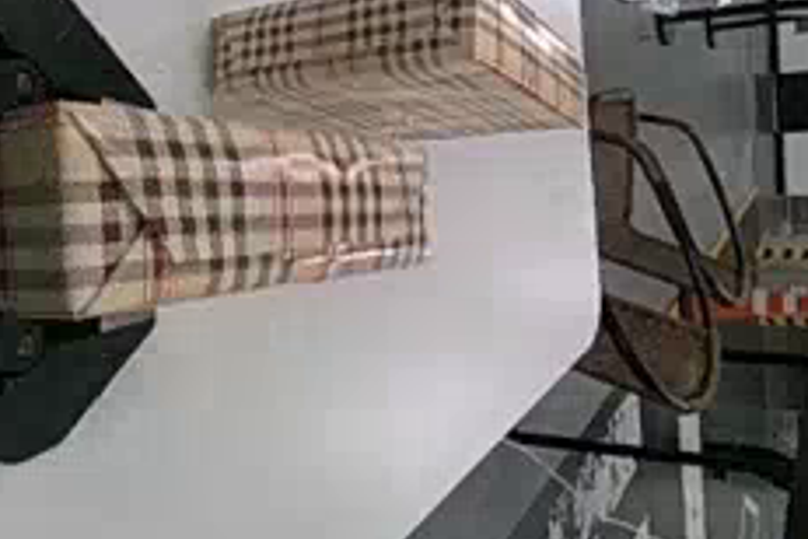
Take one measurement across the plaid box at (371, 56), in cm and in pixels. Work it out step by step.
True span: about 12.4 cm
Opposite edges: (215, 68), (560, 42)
Span in the image = sqrt((560 - 215)^2 + (68 - 42)^2) = 346 px
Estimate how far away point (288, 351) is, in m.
0.32
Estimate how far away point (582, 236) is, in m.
0.63
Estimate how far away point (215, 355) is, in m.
0.28
